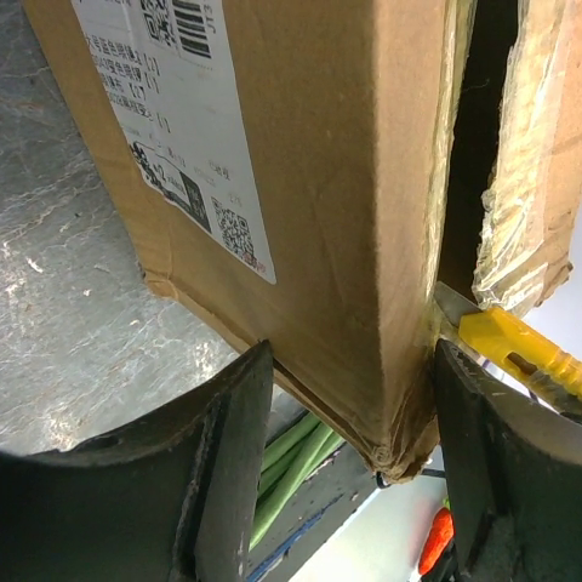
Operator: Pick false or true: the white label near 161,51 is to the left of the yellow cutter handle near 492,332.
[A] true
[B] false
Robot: [A] true
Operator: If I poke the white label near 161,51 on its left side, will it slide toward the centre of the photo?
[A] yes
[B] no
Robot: [A] yes
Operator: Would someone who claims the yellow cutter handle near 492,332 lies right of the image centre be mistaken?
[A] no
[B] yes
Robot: [A] no
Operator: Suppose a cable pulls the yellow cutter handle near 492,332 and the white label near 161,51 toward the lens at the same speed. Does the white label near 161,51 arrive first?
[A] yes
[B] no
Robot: [A] yes
